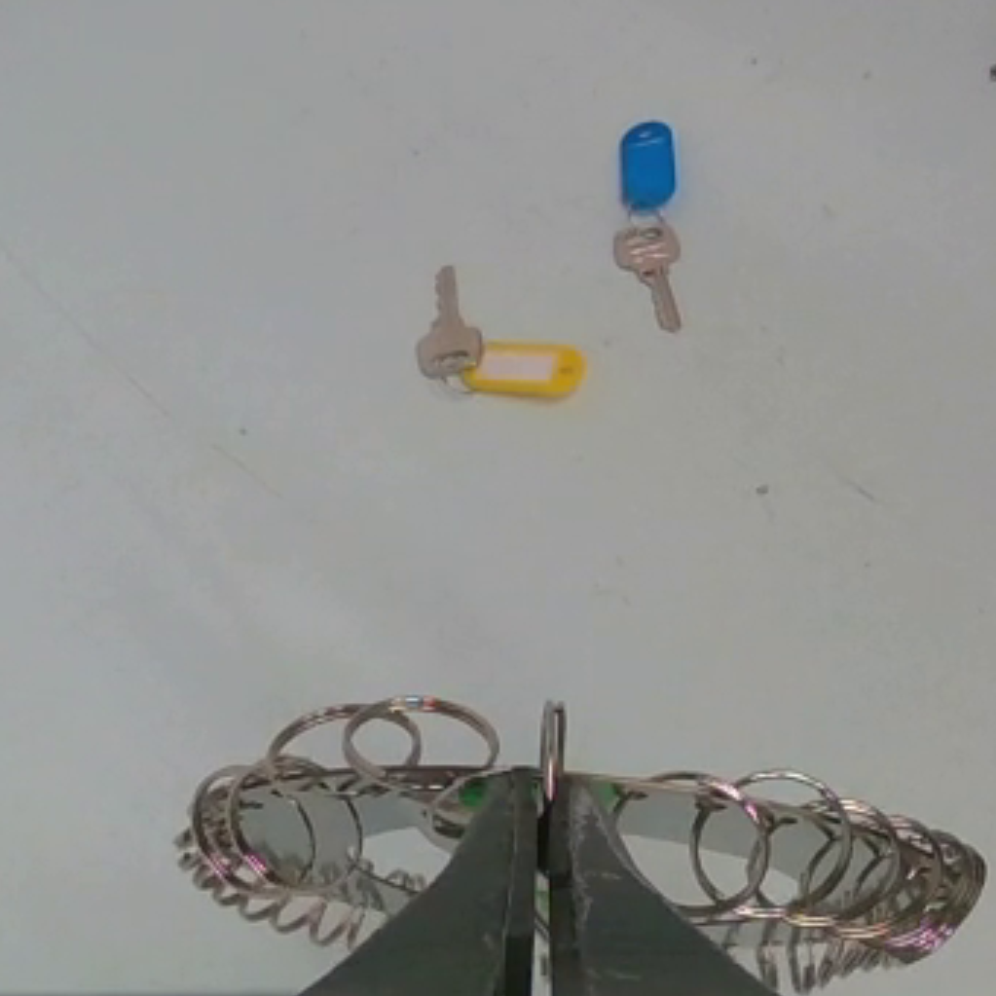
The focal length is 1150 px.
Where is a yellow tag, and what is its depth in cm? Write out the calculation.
Location: (518, 369)
Edges: (471, 369), (582, 369)
Size in the image = 582 - 471 = 111 px
True size ~ 4.3 cm
Depth = focal length * true size / size in the image = 1150 * 4.3 / 111 = 44.5 cm
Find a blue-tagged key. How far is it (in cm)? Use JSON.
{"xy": [646, 150], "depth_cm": 46.5}
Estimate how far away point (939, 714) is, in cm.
37.6
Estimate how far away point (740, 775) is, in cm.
37.1
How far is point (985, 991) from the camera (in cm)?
34.3
